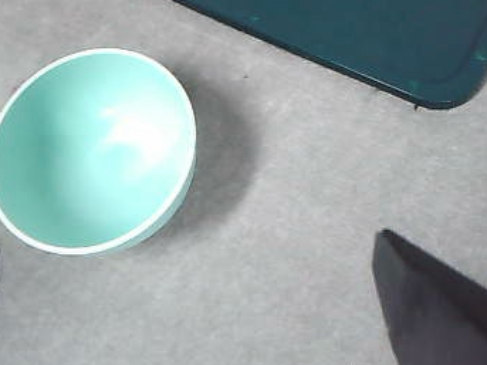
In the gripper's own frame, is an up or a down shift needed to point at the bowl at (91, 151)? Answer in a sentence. Move the gripper down.
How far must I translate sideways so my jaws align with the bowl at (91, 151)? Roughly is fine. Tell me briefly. Roughly 6 centimeters to the left.
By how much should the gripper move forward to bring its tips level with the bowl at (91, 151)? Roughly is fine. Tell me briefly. 26 centimeters in the pointing direction.
